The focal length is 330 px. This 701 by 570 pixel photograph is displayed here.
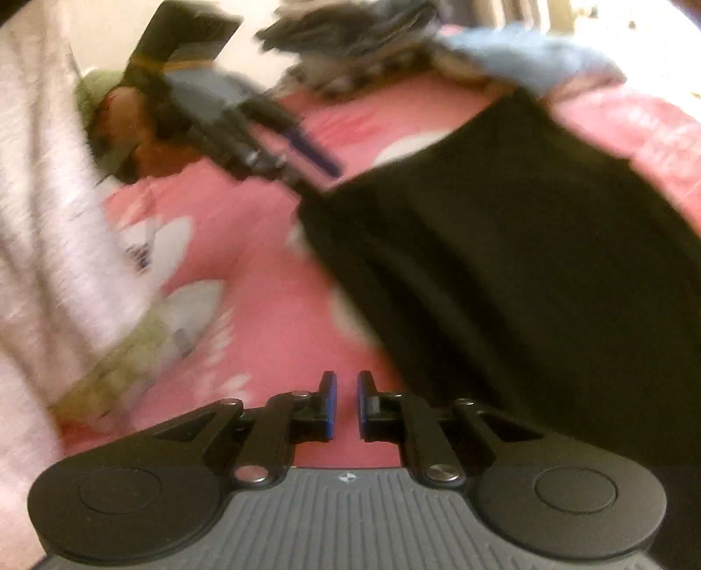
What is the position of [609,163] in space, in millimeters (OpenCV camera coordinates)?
(195, -104, 172)

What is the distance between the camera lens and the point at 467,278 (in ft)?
0.516

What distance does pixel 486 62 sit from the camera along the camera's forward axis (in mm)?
284

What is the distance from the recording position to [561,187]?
0.518ft

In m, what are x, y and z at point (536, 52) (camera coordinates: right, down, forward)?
(0.198, -0.267, 0.228)

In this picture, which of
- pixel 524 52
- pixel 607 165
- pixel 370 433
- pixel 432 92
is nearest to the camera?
pixel 370 433

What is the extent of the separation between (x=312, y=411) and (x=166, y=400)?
0.503 ft

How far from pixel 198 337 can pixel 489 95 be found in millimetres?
375

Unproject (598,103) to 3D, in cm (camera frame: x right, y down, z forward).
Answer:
(27.0, -21.7, 22.7)

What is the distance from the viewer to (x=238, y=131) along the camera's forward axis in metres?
0.167

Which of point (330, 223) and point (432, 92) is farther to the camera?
point (432, 92)

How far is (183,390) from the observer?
185 millimetres

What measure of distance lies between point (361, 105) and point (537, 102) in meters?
0.221

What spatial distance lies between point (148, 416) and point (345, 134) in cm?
32.2

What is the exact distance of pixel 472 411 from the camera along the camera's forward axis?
0.077m

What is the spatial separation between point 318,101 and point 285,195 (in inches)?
10.31

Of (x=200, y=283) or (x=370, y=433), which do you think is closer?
(x=370, y=433)

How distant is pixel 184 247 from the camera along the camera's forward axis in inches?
11.21

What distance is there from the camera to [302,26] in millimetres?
342

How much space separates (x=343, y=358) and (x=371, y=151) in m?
0.199

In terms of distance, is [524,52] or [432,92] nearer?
[524,52]

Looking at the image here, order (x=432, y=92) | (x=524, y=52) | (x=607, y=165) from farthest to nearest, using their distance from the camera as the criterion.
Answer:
(x=432, y=92), (x=524, y=52), (x=607, y=165)

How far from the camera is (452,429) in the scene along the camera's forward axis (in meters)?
0.079
